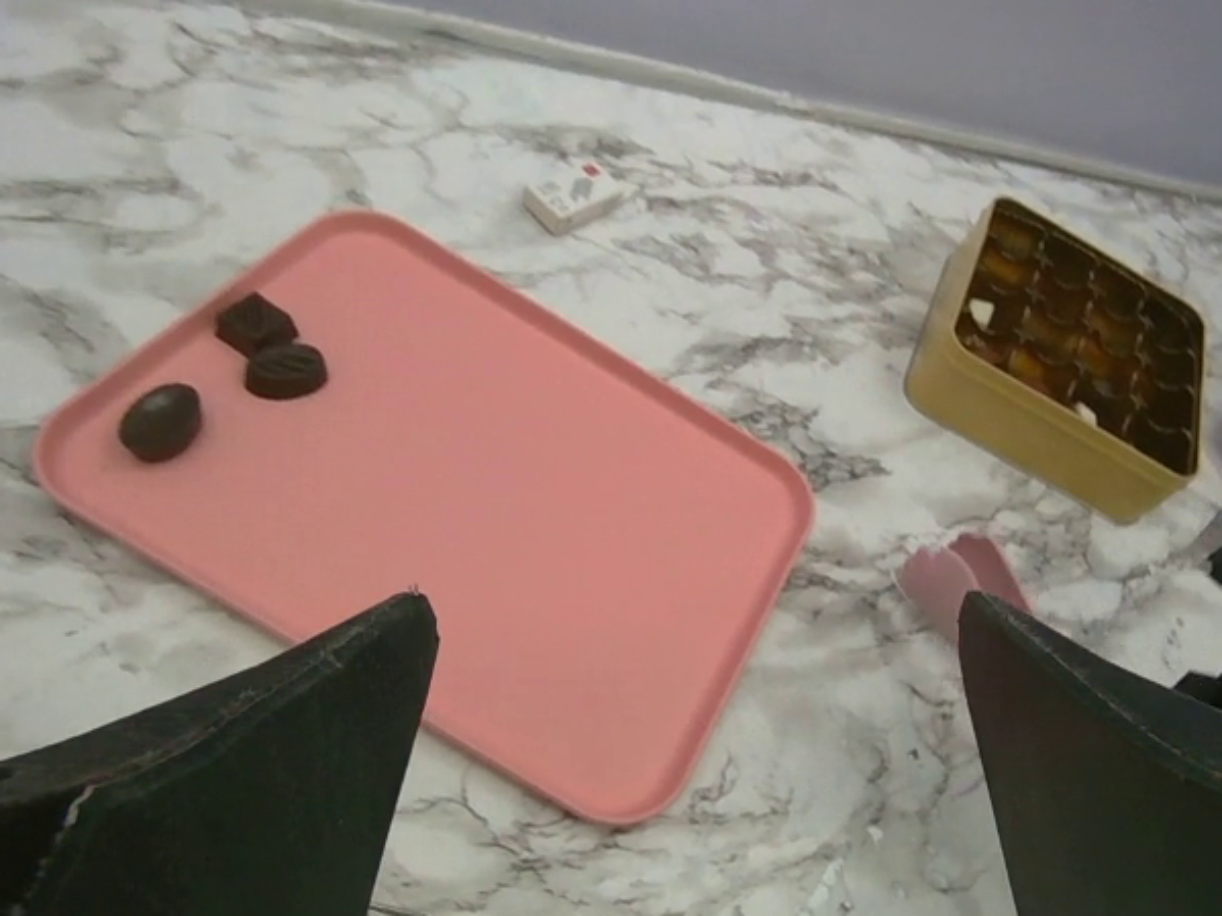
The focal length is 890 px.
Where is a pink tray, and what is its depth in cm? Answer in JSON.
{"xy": [496, 474], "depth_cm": 43.3}
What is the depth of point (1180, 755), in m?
0.080
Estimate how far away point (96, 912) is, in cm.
6.9
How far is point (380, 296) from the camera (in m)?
0.461
